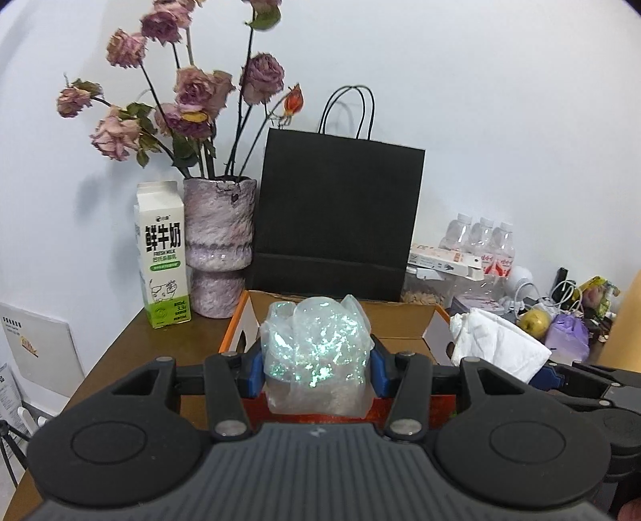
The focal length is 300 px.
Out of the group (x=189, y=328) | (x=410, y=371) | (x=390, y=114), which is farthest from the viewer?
(x=390, y=114)

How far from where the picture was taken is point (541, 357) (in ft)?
0.49

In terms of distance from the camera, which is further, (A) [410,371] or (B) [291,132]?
(B) [291,132]

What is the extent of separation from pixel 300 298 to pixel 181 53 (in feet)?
1.75

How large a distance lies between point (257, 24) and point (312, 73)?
0.27 m

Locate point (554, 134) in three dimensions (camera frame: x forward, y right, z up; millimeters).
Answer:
(525, 602, 339)

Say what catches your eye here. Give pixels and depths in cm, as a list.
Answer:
- open cardboard box (405, 320): 48.9 cm
- brown desk (132, 353): 36.3 cm

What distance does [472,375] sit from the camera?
3.25 inches

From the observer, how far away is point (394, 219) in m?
0.46

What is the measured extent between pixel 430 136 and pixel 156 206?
0.51m

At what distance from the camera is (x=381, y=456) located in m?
0.05

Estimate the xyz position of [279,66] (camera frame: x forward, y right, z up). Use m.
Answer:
(0.321, -0.051, 0.259)

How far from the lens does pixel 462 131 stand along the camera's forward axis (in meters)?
0.53

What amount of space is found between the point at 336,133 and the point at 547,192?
55.0cm

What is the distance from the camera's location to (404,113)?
511mm

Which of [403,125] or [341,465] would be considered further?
[403,125]

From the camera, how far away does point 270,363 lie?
11.5cm

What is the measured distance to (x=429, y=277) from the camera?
19.40 inches
